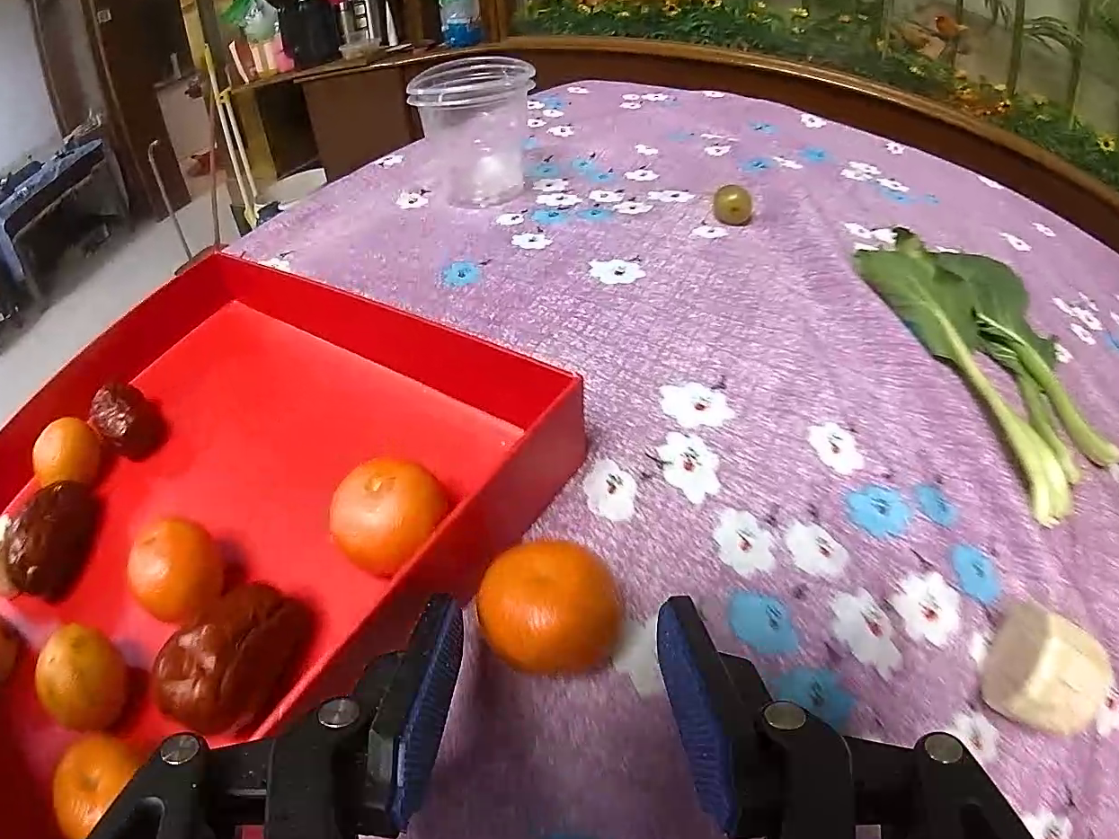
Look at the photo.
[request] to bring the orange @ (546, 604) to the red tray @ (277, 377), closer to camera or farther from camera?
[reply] Farther.
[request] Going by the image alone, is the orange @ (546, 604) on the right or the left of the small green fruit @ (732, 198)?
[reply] Left.
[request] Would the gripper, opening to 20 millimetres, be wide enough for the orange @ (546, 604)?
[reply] No.
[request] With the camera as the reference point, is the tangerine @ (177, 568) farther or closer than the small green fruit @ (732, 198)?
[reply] Closer.
